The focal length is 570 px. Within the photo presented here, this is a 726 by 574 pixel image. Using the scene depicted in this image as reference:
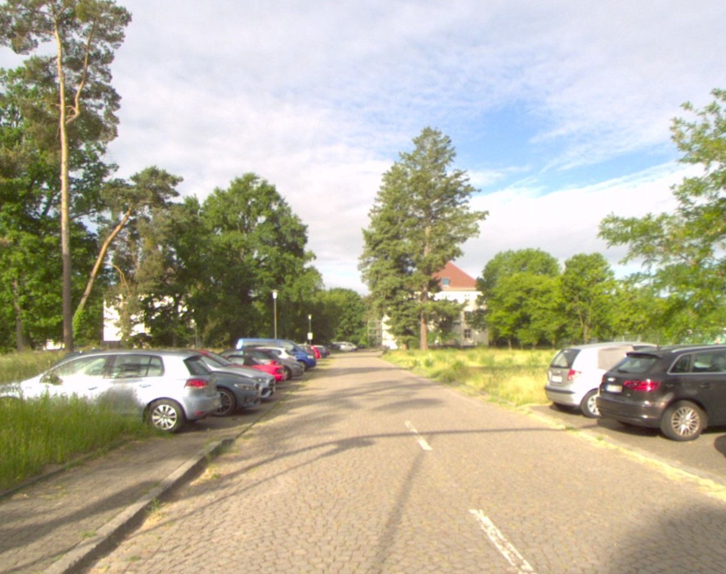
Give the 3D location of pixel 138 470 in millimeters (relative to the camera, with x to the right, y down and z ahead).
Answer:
(-2860, 2366, 7183)

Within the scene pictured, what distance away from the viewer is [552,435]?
33.3 feet

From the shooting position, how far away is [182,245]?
70.7 metres

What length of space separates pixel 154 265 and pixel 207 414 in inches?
2051

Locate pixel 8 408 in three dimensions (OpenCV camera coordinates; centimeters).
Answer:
(-467, 162, 758)

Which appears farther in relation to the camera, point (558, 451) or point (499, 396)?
point (499, 396)

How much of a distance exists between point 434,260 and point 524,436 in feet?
201

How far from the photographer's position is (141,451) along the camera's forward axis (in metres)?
8.40

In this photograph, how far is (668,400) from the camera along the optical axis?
8101 mm

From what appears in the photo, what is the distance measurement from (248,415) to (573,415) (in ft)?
25.0

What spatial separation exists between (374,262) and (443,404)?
65.6 meters

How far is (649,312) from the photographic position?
42.9 feet

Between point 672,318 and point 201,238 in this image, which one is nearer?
point 672,318

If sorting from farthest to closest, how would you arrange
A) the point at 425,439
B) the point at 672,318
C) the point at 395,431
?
the point at 672,318 > the point at 395,431 > the point at 425,439

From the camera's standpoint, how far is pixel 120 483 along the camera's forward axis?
6.52 metres

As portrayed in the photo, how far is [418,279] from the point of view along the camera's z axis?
235ft

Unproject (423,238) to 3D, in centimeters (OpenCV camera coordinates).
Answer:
(816, -610, 7459)

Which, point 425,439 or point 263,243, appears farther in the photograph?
point 263,243

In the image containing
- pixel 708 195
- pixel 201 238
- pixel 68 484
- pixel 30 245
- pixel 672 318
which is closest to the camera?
pixel 68 484

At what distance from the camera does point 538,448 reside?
8.68m

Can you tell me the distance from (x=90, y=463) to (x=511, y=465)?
557 centimetres

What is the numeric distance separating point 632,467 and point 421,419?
5097mm

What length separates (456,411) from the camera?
528 inches
